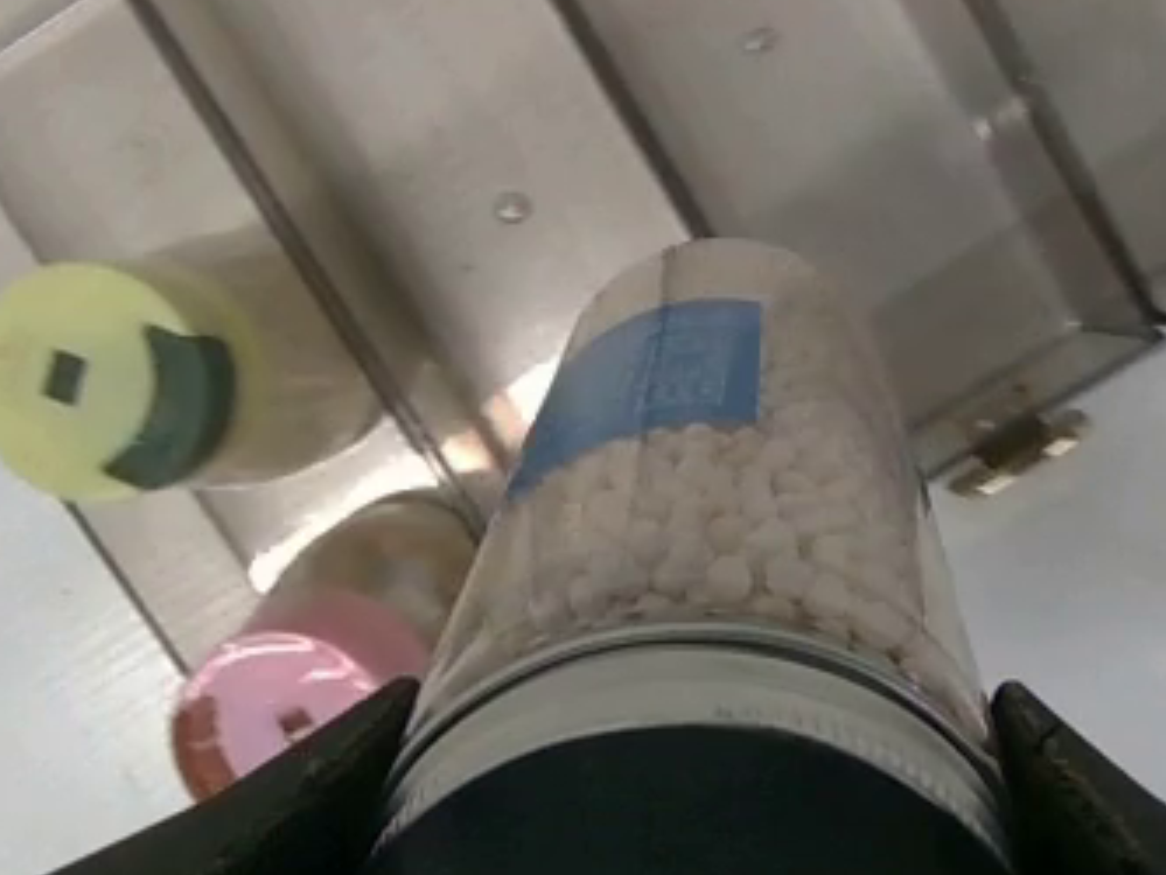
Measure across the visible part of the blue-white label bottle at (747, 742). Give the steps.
Actual size ~ 4.9 cm
Endpoints: (392, 778), (984, 719)
Apparent size = sqrt((984 - 392)**2 + (778 - 719)**2) = 595 px
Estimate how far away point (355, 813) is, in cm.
12.0
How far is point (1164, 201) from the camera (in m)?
0.367
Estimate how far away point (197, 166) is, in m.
0.359
